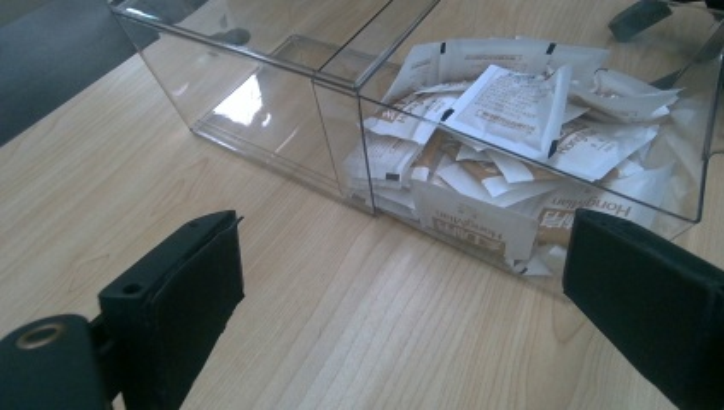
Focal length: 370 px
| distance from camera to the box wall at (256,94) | 21.4 cm. |
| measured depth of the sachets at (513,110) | 19.5 cm. |
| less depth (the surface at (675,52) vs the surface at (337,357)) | The surface at (337,357). |
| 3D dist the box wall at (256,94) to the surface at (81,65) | 176.3 cm. |
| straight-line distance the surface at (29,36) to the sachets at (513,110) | 228.0 cm. |
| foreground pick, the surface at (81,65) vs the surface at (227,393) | The surface at (227,393). |
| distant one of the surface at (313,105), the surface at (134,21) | The surface at (134,21). |
